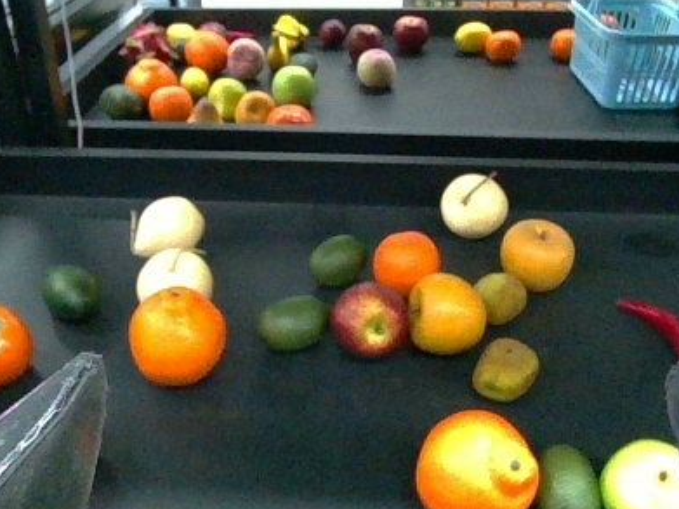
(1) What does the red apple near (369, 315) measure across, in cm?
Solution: around 8.0 centimetres
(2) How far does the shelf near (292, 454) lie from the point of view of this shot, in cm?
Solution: around 63.3 centimetres
